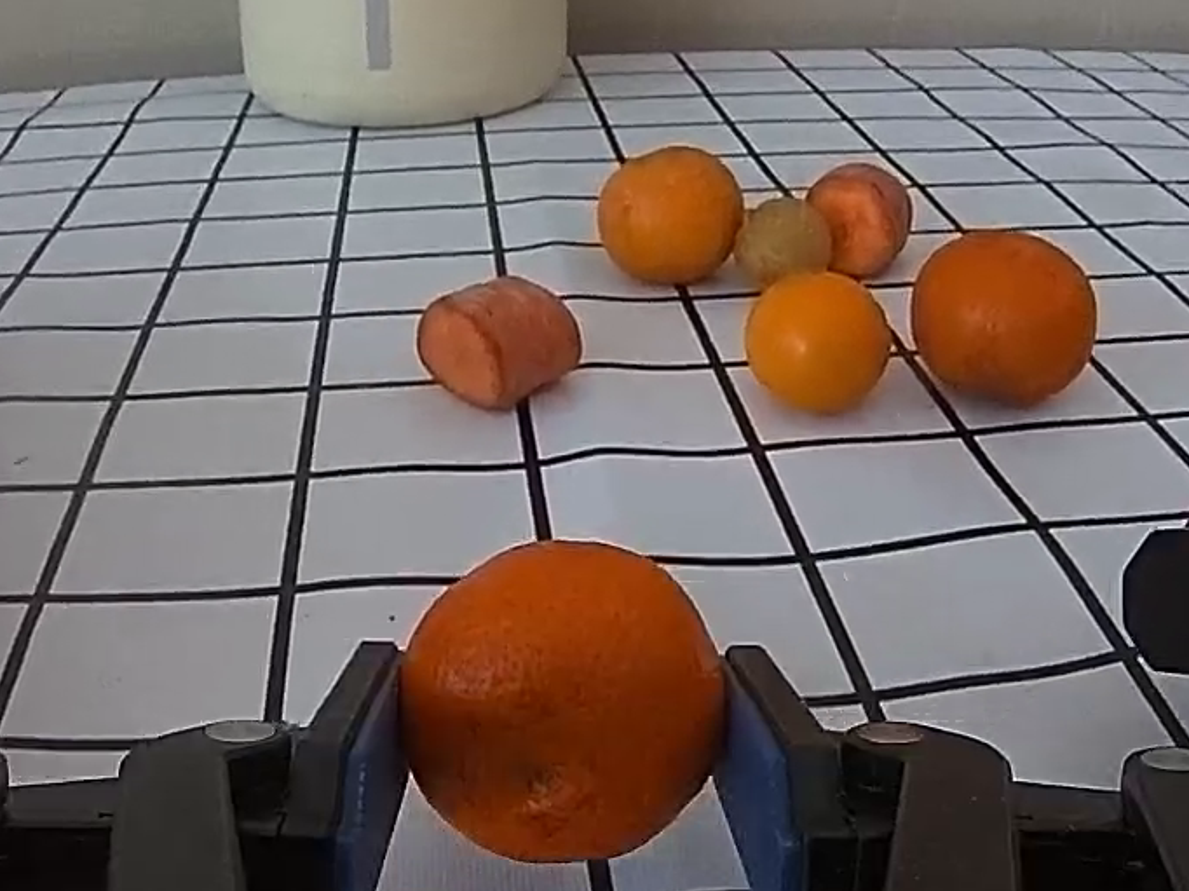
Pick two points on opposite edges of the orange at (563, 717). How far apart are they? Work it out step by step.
Actual size ≈ 3.5 cm
Edge pixels: (563, 541), (563, 862)
Apparent size = 862 - 541 = 321 px
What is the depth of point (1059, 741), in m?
0.185
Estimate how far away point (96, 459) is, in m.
0.266
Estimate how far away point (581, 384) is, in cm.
29.4
